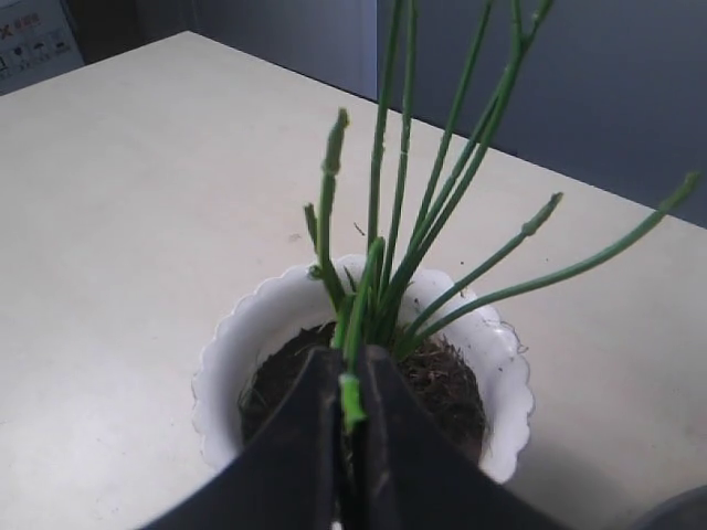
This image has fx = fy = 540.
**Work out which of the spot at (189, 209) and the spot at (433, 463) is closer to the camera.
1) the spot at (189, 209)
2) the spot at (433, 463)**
2) the spot at (433, 463)

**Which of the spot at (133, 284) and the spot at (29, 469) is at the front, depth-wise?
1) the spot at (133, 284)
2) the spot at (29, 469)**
2) the spot at (29, 469)

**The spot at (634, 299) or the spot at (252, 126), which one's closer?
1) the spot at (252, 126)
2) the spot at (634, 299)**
2) the spot at (634, 299)

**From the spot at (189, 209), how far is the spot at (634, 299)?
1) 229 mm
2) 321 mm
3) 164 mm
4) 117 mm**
2) 321 mm

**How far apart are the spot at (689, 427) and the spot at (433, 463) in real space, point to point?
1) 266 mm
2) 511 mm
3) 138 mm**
1) 266 mm

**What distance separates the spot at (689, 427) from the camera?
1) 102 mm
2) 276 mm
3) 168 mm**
2) 276 mm

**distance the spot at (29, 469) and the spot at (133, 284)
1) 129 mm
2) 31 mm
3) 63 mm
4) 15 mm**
1) 129 mm

